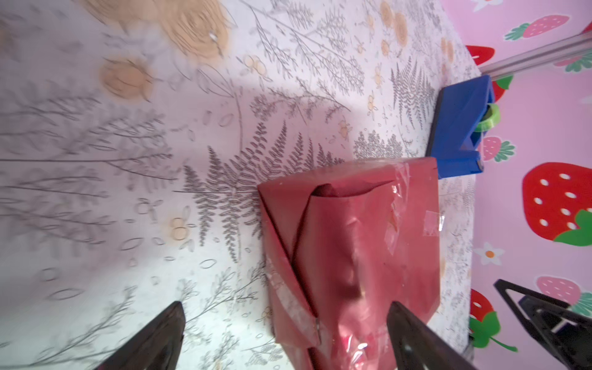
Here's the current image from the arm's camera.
Question: Given the gripper's current pointing direction, how far ahead of the fingertips is the blue tape dispenser near x=458, y=128?
Answer: 11.0 in.

Question: The paper near x=352, y=240 is how far from the camera?
Answer: 4.0 in.

Question: Which way should you move, and how far in each direction, so you point directly at the blue tape dispenser near x=458, y=128?
Answer: Right by 11.1 in, up by 1.1 in.

Question: Is the paper near x=352, y=240 sitting left or right of the fingertips?
Answer: Right.

